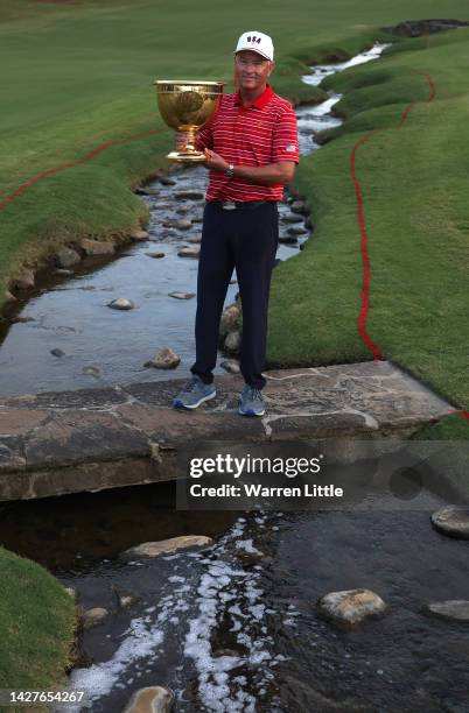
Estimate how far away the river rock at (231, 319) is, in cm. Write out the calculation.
Opposite edges: (237, 303), (222, 336)
Real span ≈ 38.3 cm
Span in the image = √((237 − 222)² + (336 − 303)²) = 36 px
Focal length ≈ 1010 px
Depth = focal length × real span ÷ span in the image = 1010 × 38.3 ÷ 36 = 1074.5 cm
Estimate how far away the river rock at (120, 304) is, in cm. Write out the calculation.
Opposite edges: (107, 305), (134, 305)
Real span ≈ 32.1 cm
Span in the image = 134 − 107 = 27 px
Depth = focal length × real span ÷ span in the image = 1010 × 32.1 ÷ 27 = 1200.8 cm
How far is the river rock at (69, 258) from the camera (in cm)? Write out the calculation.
Opposite edges: (55, 257), (80, 257)
Real span ≈ 34.7 cm
Span in the image = 80 − 55 = 25 px
Depth = focal length × real span ÷ span in the image = 1010 × 34.7 ÷ 25 = 1401.9 cm
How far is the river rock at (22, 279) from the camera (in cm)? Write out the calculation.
Opposite edges: (13, 279), (34, 279)
Real span ≈ 27.4 cm
Span in the image = 34 − 13 = 21 px
Depth = focal length × real span ÷ span in the image = 1010 × 27.4 ÷ 21 = 1317.8 cm
